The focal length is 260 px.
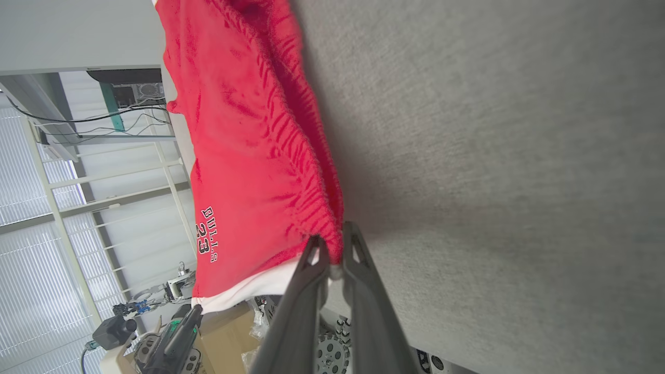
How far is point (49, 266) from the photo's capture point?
179.2 cm

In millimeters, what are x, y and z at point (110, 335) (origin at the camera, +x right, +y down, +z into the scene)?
(-278, 160, 310)

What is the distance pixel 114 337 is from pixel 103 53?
0.859m

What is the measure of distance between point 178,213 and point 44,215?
2.870ft

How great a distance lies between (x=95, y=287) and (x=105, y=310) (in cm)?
20.7

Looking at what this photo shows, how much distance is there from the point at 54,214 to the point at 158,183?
70.5 cm

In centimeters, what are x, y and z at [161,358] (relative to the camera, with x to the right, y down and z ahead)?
(-21.5, 18.9, 31.5)

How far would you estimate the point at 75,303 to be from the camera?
1881 mm

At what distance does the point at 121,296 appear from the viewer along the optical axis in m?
2.044

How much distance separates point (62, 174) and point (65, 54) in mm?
1668

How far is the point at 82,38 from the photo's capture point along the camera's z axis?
0.654m

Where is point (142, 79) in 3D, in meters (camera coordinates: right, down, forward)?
(-0.938, -0.637, 1.236)

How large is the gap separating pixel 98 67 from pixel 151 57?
0.514 feet

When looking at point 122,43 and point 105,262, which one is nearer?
point 122,43

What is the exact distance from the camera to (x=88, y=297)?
75.56 inches

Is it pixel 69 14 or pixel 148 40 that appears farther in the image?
pixel 148 40

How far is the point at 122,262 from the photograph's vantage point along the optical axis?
205.2cm

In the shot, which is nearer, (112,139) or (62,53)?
(62,53)

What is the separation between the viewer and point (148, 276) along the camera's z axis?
2141 millimetres

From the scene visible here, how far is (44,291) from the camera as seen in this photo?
178.4 cm

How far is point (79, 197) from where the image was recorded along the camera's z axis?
1867 millimetres

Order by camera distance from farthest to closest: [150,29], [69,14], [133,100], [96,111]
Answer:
[96,111] > [133,100] > [150,29] > [69,14]

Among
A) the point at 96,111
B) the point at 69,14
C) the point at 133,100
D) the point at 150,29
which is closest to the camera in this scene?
the point at 69,14
